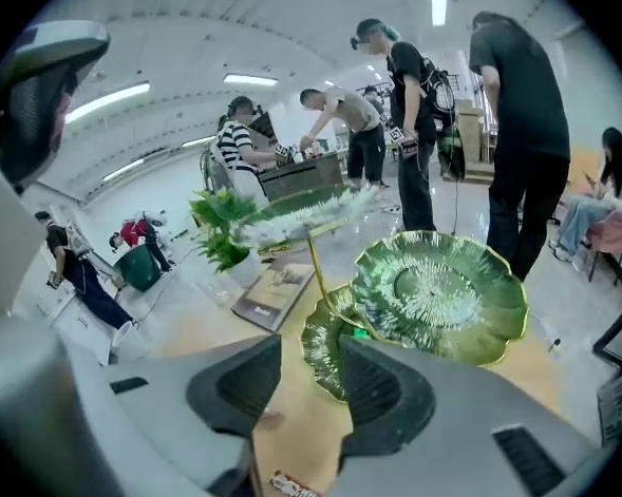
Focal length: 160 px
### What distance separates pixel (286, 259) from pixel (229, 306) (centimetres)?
approximately 24.5 cm

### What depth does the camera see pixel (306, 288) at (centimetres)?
approximately 43.0 cm

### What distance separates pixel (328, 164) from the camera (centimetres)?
approximately 145.5 cm

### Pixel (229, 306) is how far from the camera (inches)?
approximately 18.0 in

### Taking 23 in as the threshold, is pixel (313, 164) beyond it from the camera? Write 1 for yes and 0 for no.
1

